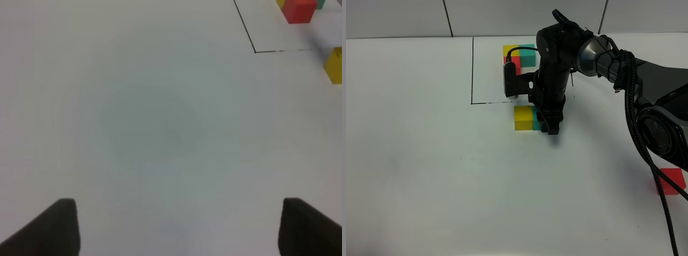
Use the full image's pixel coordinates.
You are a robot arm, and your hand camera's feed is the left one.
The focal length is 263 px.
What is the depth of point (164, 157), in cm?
29.0
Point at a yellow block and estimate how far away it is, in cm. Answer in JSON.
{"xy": [336, 65], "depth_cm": 34.4}
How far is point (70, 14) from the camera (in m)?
0.436
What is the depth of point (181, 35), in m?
0.406
